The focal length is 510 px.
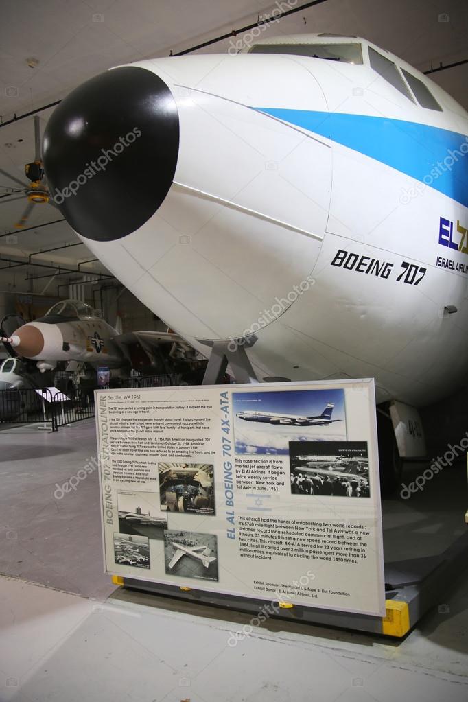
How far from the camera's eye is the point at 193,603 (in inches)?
144

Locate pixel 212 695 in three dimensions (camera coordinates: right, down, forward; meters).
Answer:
(-0.11, 1.80, 2.66)

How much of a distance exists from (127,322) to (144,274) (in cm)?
3561

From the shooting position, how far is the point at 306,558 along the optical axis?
9.92 ft

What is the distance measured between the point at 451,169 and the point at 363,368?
1.69 m

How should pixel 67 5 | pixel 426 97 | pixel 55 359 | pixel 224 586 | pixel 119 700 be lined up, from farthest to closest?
pixel 55 359 > pixel 67 5 > pixel 426 97 > pixel 224 586 > pixel 119 700

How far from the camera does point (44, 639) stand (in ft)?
11.1

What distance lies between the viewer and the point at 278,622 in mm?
3355

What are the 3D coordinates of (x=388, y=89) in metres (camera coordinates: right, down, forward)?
(1.11, -1.88, 3.65)

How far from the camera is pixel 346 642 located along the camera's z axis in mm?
3061

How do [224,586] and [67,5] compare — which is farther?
[67,5]

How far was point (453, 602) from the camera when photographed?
11.8ft

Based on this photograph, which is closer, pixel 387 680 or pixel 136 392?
pixel 387 680

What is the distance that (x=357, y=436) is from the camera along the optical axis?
115 inches

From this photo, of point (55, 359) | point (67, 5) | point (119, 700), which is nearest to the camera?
point (119, 700)

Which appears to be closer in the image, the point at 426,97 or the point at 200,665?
the point at 200,665

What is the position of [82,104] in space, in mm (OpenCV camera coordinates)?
(-799, -1294, 2666)

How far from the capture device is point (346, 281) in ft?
10.4

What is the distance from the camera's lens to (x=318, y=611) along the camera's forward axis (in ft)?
10.3

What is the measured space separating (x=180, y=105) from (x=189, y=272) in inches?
34.1

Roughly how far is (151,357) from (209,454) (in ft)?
51.4

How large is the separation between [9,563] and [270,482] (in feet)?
10.4

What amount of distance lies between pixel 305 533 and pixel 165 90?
2.58 meters
